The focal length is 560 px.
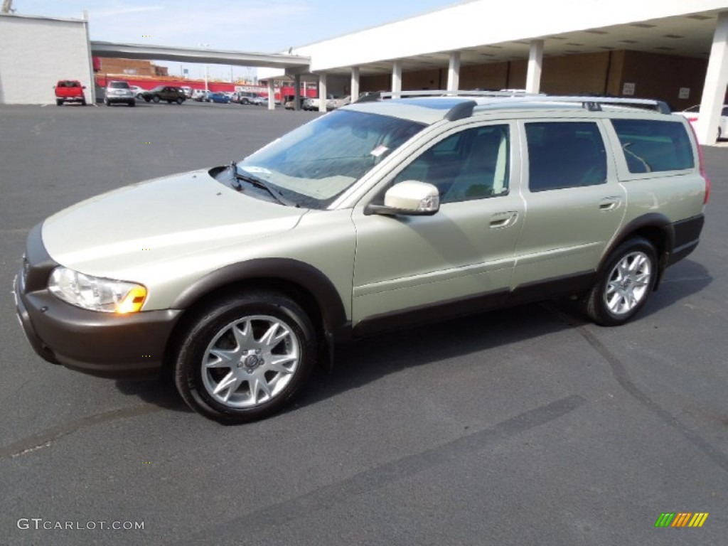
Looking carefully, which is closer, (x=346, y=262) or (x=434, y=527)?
(x=434, y=527)

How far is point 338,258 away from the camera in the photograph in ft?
10.3

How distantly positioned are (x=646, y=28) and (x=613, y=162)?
2313 cm

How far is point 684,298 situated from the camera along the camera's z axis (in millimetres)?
5426

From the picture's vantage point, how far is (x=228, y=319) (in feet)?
9.48

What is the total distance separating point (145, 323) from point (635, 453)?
8.56ft

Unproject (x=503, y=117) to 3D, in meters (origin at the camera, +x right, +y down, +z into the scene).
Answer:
(0.95, -1.05, 3.78)

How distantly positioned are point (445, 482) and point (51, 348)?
2036mm

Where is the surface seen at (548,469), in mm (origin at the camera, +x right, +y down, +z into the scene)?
(924, 985, 2793)

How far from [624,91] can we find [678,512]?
3344cm

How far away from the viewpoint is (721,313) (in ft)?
16.6

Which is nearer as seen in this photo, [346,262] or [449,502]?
[449,502]

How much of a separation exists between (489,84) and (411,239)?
42737mm

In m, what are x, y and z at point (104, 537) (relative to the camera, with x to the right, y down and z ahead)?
(-1.05, 1.07, 2.26)

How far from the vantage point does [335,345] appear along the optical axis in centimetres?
329

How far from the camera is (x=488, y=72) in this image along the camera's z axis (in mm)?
42688

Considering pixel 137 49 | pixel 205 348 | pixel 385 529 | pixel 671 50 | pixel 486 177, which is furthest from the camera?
pixel 137 49

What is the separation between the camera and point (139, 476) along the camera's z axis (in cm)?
262

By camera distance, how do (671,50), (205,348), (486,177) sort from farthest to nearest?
1. (671,50)
2. (486,177)
3. (205,348)

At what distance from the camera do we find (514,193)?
149 inches

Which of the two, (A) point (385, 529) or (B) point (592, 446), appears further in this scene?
(B) point (592, 446)

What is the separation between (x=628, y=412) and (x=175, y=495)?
2580 mm

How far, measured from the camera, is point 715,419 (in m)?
3.30
